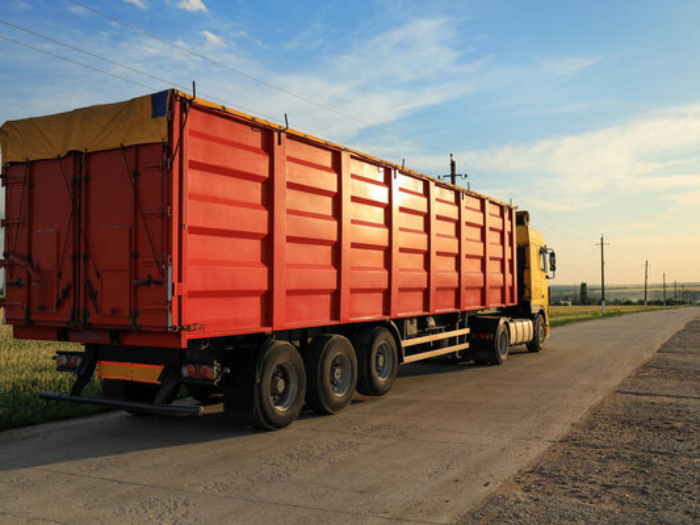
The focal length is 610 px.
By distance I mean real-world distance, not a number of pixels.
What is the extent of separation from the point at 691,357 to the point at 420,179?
8784 millimetres

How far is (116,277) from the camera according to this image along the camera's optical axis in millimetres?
6374

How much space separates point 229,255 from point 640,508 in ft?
14.3

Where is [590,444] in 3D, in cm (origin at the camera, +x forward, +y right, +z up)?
(624, 246, -186)

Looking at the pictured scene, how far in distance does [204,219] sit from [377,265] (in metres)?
3.44

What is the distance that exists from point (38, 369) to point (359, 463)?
8103mm

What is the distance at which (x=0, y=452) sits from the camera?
6.12m

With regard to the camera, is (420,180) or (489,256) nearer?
(420,180)

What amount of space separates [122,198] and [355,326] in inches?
154

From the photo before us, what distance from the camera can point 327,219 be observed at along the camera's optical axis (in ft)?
26.1

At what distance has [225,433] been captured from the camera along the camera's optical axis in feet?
22.7

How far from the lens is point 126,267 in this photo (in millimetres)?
6287

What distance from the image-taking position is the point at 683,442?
249 inches

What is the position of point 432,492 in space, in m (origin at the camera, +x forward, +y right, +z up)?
(4.76, 0.64, -1.79)

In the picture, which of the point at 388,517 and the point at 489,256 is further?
the point at 489,256

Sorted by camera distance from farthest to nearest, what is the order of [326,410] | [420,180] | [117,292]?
[420,180]
[326,410]
[117,292]

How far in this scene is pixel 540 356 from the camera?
1522cm

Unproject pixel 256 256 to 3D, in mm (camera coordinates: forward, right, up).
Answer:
(6832, -1039, 66)

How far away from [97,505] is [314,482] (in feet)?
5.43

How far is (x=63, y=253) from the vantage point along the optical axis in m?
6.80

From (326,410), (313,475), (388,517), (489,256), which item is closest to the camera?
(388,517)

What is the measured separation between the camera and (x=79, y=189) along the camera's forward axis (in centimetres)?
669

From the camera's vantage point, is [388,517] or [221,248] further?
[221,248]
